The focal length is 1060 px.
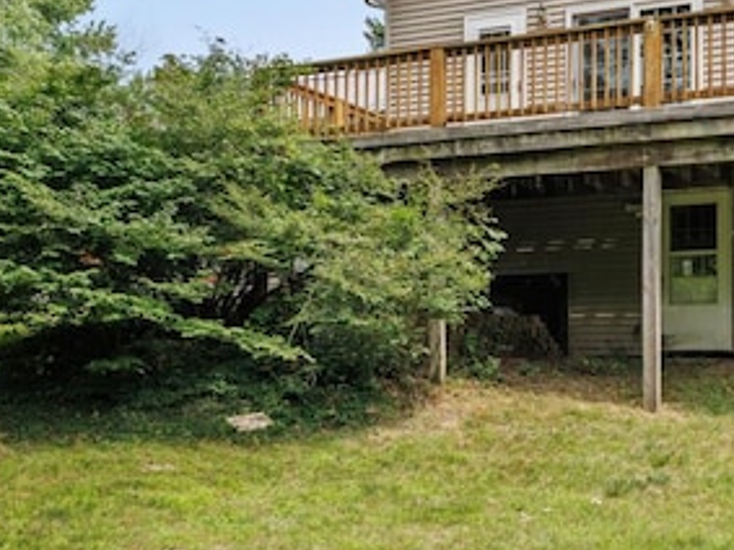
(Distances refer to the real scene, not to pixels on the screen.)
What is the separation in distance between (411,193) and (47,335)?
4.01 meters

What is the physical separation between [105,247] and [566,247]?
6.63m

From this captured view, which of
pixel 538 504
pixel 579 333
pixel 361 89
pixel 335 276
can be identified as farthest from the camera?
pixel 579 333

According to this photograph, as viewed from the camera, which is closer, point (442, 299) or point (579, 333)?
point (442, 299)

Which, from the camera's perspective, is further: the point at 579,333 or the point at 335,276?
the point at 579,333

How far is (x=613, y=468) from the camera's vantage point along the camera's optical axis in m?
8.20

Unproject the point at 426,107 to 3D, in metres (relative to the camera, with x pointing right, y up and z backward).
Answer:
(0.64, 1.79, -11.25)

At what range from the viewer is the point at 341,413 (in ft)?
32.0

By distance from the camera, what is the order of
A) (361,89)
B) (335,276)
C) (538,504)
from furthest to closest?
(361,89) > (335,276) > (538,504)

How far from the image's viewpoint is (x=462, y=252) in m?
10.5

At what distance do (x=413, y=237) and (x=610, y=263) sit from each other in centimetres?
446

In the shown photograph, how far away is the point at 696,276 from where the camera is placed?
13.1 meters

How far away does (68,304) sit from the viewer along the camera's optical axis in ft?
29.9

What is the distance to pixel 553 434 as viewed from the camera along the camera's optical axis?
9227 millimetres

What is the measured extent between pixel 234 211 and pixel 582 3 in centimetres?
593

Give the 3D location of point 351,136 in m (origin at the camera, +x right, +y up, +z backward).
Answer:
(-0.16, 1.50, -11.36)

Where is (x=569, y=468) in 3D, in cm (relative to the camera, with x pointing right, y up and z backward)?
(157, -149, -826)

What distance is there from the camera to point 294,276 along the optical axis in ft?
35.0

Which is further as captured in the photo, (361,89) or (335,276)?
(361,89)

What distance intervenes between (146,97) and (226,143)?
991mm

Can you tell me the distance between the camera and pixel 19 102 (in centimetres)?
1031

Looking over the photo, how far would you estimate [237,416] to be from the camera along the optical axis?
961cm

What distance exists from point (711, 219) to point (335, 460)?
264 inches
